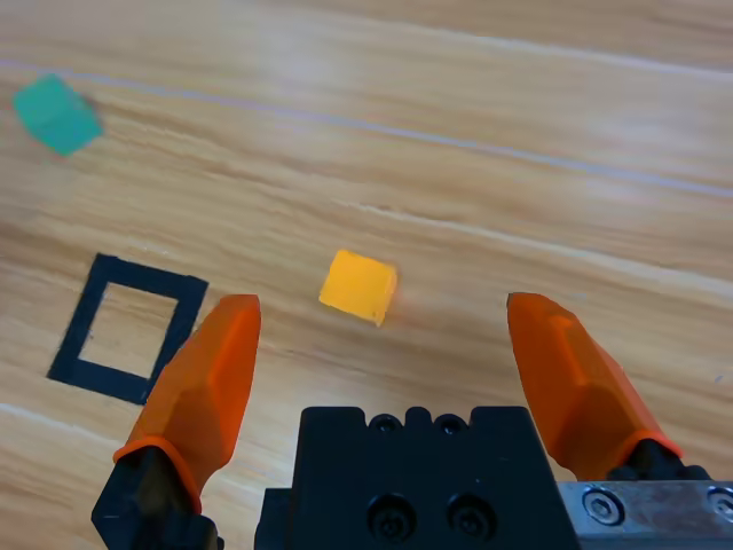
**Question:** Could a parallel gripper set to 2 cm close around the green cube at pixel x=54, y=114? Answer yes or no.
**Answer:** No.

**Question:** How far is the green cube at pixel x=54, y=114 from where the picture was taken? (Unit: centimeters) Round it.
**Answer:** 35 cm.

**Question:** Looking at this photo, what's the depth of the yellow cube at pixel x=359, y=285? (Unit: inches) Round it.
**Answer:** 11 in.

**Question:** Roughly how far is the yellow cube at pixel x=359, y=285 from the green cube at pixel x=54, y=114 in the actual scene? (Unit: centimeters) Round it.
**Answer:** 28 cm.

